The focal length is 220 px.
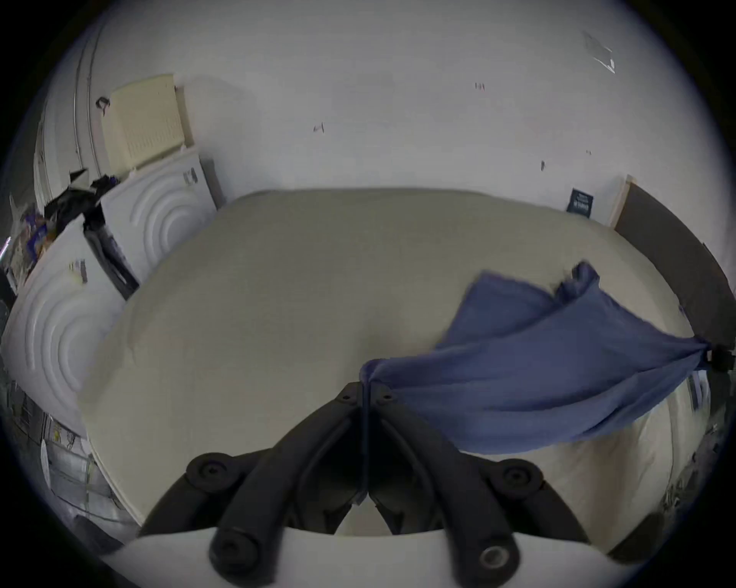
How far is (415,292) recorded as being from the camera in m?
0.369

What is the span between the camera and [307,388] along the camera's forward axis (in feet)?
0.849

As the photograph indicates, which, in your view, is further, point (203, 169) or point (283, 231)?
point (203, 169)

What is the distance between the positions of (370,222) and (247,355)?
448mm

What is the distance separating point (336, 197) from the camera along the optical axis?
0.754 meters

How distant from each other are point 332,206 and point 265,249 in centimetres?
28.9

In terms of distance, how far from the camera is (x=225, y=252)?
1.682 ft

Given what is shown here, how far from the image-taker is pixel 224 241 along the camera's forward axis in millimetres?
559

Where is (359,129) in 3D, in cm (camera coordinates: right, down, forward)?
(-3.6, -66.1, 70.4)

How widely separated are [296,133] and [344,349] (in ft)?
3.029

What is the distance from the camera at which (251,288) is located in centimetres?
39.9

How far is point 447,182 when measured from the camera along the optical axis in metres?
0.802

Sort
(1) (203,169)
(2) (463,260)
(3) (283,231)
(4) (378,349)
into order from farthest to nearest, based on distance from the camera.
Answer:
(1) (203,169)
(3) (283,231)
(2) (463,260)
(4) (378,349)

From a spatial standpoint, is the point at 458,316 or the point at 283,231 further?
the point at 283,231

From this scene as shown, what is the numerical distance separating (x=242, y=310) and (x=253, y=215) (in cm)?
49.1

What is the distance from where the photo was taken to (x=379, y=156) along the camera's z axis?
77.6 centimetres

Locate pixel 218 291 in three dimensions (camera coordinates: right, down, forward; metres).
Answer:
(-0.324, -0.008, 0.397)

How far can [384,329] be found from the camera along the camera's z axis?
1.048ft

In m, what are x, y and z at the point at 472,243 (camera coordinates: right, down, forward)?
(0.250, -0.124, 0.478)

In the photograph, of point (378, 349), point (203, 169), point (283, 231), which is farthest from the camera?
point (203, 169)

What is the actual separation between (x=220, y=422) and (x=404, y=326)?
0.303 metres

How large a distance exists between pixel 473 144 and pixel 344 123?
525 mm

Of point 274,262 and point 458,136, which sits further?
point 458,136
